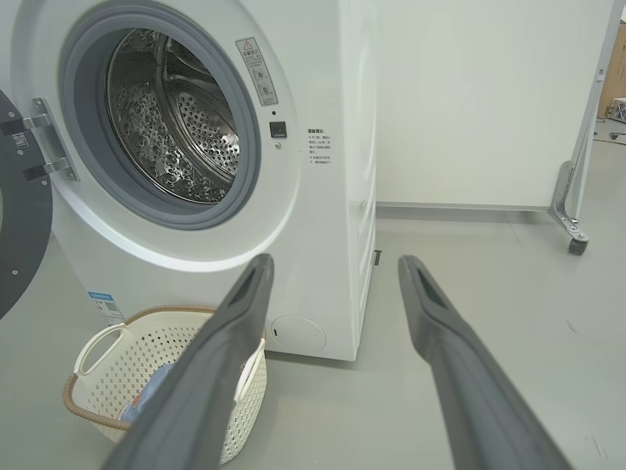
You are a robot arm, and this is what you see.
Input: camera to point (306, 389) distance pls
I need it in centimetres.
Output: Approximately 58.7 centimetres.
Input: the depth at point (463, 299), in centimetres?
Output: Maybe 76.0 centimetres.
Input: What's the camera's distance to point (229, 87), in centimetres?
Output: Point (229, 87) sits about 42.0 centimetres away.
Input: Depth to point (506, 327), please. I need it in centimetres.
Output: The depth is 67.0 centimetres.
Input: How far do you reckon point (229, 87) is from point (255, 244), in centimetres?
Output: Best guess: 23.1 centimetres.
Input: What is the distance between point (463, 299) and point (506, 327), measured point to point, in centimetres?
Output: Just about 11.5 centimetres.
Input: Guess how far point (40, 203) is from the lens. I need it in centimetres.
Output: Roughly 52.4 centimetres from the viewpoint.
